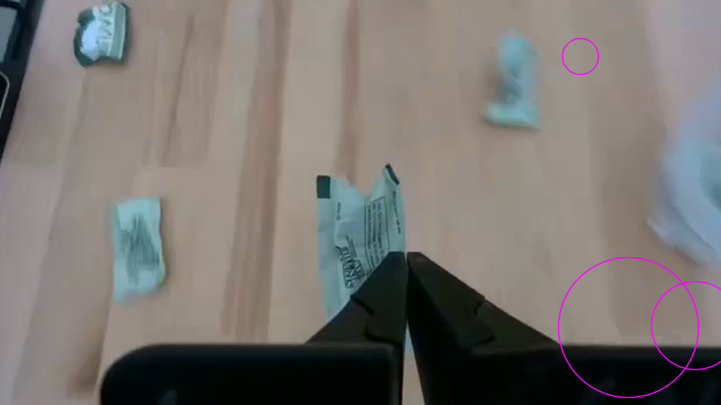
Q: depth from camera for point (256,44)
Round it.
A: 25 centimetres
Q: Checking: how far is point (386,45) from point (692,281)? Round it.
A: 22 centimetres
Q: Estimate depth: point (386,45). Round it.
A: 24 centimetres
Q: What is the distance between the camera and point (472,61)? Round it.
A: 23 centimetres
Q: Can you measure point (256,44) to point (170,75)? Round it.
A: 6 centimetres
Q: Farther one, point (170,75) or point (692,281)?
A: Point (170,75)
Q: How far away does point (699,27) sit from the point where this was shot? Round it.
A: 23 centimetres
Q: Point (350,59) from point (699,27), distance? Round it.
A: 22 centimetres
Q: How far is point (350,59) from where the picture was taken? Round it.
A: 24 centimetres
